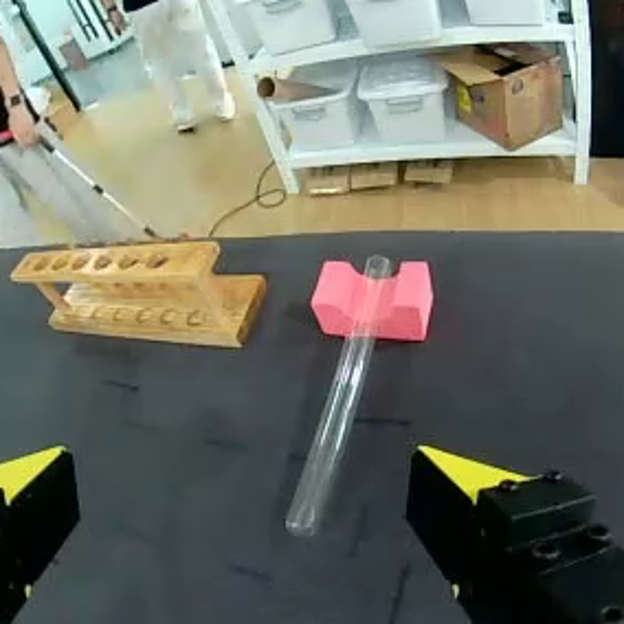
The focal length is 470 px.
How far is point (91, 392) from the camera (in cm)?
39.8
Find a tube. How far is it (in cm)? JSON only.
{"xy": [324, 455], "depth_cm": 27.1}
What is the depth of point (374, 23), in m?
1.134
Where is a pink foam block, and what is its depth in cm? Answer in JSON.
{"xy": [407, 297], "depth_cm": 29.7}
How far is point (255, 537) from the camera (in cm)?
26.1
